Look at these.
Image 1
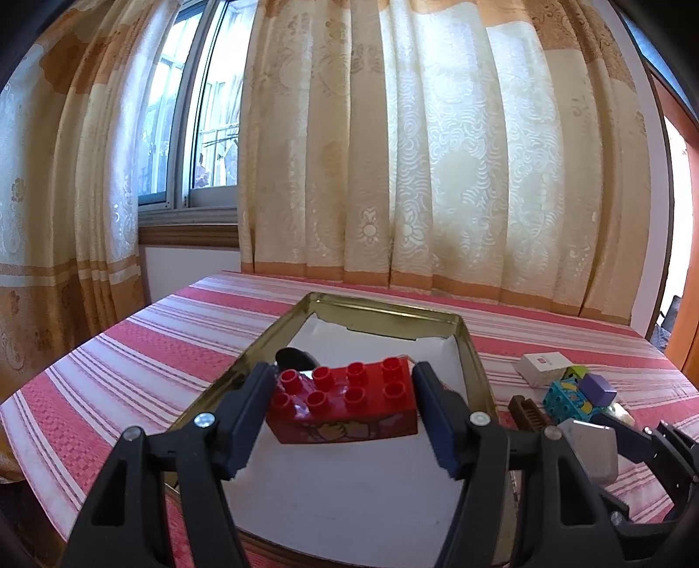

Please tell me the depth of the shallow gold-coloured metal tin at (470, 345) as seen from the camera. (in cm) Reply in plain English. Approximately 24.3 cm.
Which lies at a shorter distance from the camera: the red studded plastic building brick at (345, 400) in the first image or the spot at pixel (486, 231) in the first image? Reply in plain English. That's the red studded plastic building brick at (345, 400) in the first image.
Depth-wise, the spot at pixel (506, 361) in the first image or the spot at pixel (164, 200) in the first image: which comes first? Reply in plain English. The spot at pixel (506, 361) in the first image is closer.
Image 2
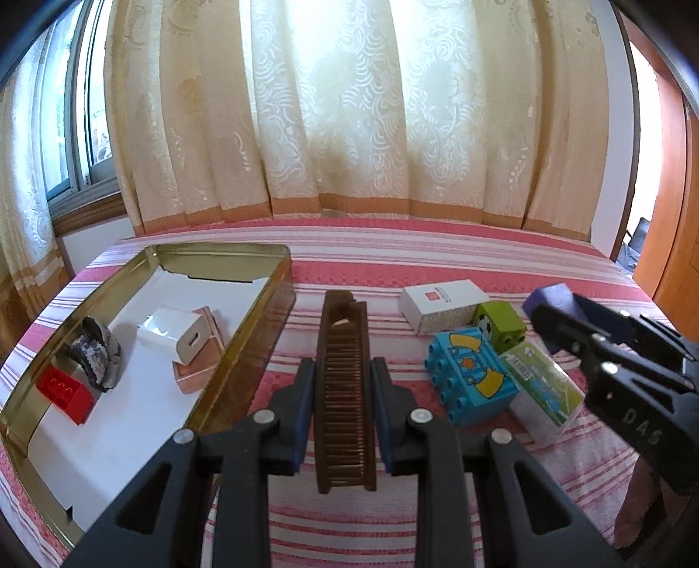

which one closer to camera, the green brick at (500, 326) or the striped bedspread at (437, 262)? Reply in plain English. The green brick, by the look of it.
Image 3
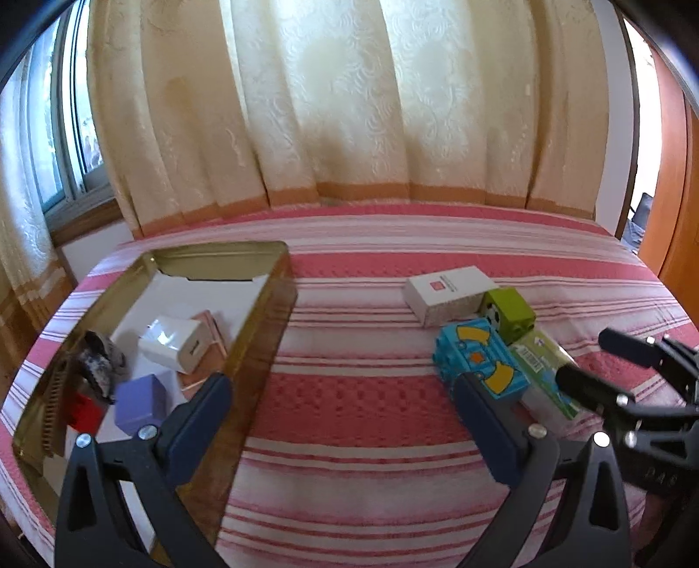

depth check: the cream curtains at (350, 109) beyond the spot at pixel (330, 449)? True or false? true
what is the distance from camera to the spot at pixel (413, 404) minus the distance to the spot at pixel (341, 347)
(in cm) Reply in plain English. That's about -4.3 cm.
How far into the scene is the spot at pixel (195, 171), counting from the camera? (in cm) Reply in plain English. I'd estimate 38.1 cm.
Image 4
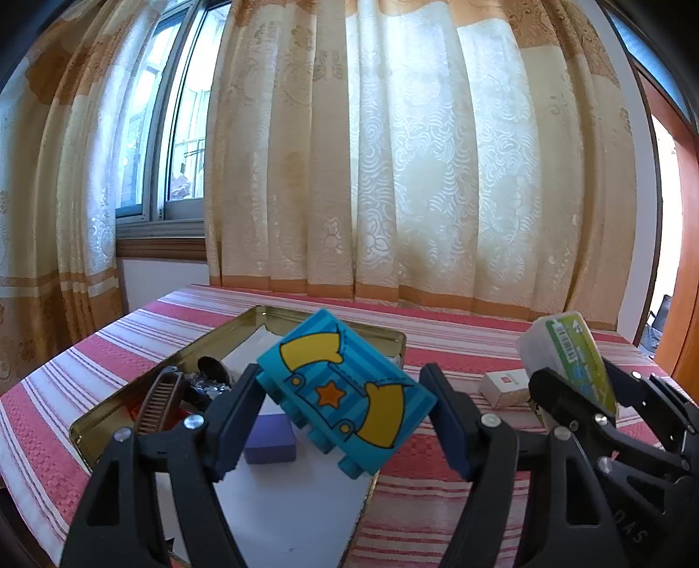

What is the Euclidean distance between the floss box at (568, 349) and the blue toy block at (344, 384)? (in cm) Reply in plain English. roughly 11.7 cm
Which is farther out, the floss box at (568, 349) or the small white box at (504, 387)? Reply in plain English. The small white box is further away.
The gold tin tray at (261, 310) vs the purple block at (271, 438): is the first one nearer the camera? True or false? false
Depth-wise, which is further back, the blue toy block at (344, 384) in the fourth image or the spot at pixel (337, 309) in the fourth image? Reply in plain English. Probably the spot at pixel (337, 309) in the fourth image.
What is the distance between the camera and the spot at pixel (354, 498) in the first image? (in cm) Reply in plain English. Approximately 13.5 cm.
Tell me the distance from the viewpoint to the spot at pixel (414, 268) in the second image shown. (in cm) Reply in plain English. Estimated at 31.3 cm.
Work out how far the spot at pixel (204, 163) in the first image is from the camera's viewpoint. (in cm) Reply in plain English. Depth: 70.2 cm.
